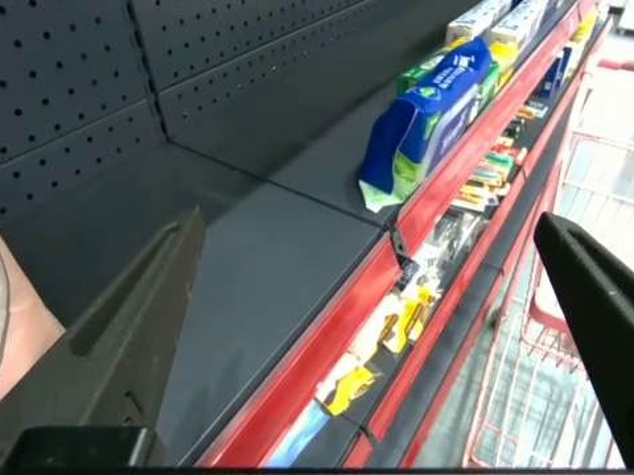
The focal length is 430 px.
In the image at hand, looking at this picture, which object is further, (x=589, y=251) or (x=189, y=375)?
(x=189, y=375)

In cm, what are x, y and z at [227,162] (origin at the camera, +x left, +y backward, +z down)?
(9.8, -49.0, -8.2)

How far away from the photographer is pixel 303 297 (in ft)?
1.121

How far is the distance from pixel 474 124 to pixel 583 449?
1040mm

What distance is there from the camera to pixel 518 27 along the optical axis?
64.2 centimetres

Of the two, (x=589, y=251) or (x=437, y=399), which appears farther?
(x=437, y=399)

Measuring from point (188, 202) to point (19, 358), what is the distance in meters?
0.213

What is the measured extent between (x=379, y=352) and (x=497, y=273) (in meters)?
0.812

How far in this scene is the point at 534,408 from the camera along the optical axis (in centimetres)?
119.2

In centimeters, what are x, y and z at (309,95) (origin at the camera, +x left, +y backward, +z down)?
(0.9, -60.8, -19.7)

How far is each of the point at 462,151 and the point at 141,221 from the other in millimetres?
361

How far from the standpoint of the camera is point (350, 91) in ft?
2.007

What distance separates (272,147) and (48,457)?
1.533 feet

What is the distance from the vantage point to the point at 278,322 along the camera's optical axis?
0.325 m

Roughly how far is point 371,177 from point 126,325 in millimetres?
351

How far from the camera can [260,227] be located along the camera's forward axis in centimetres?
40.7

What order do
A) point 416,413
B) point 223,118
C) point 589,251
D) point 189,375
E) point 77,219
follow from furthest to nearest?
point 416,413, point 223,118, point 77,219, point 189,375, point 589,251

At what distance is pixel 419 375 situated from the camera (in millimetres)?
1137

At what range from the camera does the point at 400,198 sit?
1.362ft

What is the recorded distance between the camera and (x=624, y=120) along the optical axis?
2.257 meters

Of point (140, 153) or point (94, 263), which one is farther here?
point (140, 153)

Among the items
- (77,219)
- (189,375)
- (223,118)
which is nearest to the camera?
(189,375)

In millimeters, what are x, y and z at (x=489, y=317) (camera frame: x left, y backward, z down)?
(-571, -1400, 265)
